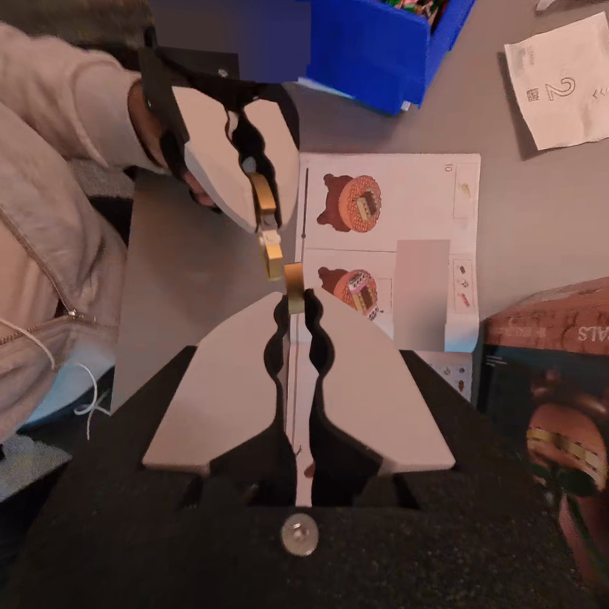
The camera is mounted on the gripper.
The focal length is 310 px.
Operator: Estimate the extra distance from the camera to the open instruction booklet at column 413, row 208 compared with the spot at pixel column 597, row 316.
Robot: I'd say 13.8 cm.
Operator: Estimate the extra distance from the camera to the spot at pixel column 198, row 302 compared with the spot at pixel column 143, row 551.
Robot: I'd say 27.8 cm.
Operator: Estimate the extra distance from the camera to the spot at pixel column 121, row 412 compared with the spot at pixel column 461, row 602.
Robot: I'd say 3.1 cm.
